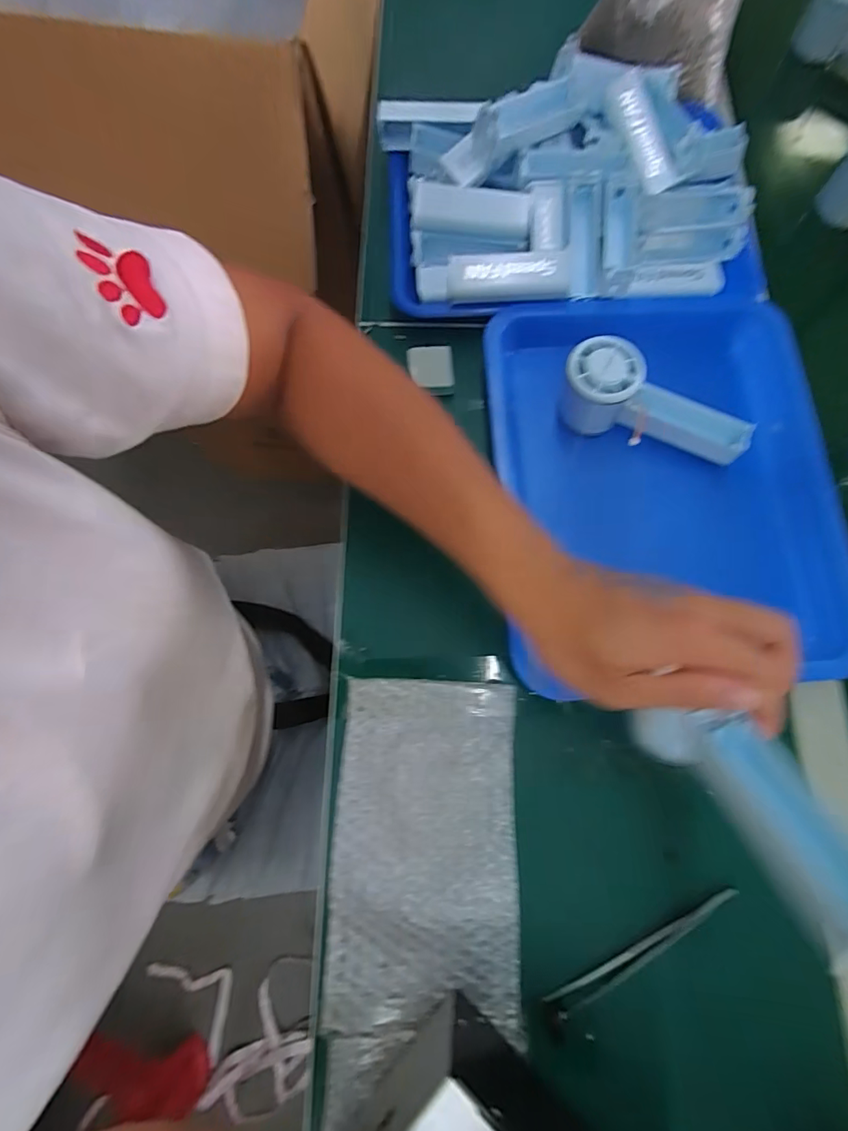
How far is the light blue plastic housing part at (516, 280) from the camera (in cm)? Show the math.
Edge pixels: (447, 281), (570, 274)
True size ≈ 10.6 cm
Size in pixels = √((570 - 447)² + (281 - 274)²) = 123 px
Focal length ≈ 480 px
Distance from the camera = focal length × true size / size in pixels = 480 × 10.6 / 123 = 41.4 cm
